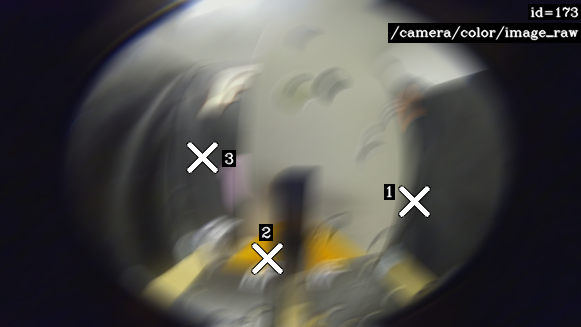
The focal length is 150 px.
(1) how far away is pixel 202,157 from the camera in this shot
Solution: 53.9 cm
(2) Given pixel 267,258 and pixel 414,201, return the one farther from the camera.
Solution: pixel 414,201
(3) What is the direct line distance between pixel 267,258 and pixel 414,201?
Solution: 84.0 cm
